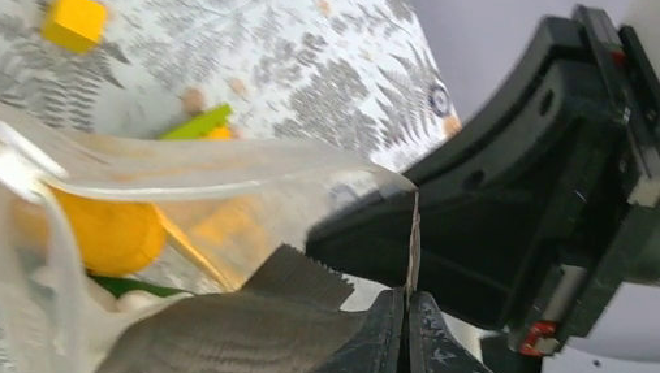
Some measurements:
Pixel (392, 283) is how far from the camera? Answer: 208 millimetres
How far away does pixel (616, 155) sit from the point where this was shot? Answer: 140 millimetres
Estimate the distance between the camera and pixel (591, 151). Answer: 141 millimetres
From the viewpoint of this shot, is pixel (90, 74) under 300 millimetres away? Answer: no
Tell me the distance between the camera and pixel (417, 115). Answer: 639 millimetres
i need the depth for pixel (395, 60) Answer: 630 millimetres
